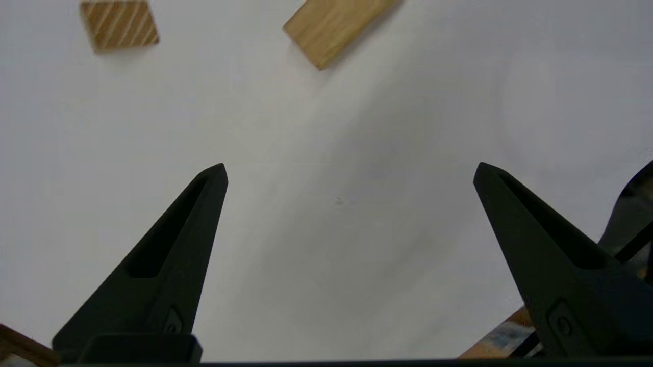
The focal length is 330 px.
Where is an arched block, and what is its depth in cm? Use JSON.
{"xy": [339, 26], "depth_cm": 16.4}
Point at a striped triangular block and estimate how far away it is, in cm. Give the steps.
Location: (119, 25)
Opposite edges: (85, 28), (153, 17)
Size in pixels = √((153 − 85)² + (28 − 17)²) = 69 px
Actual size ≈ 4.4 cm
Distance = focal length × actual size ÷ size in pixels = 330 × 4.4 ÷ 69 = 21.0 cm
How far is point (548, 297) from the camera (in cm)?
8.3
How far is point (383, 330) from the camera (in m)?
0.276
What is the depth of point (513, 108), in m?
0.196
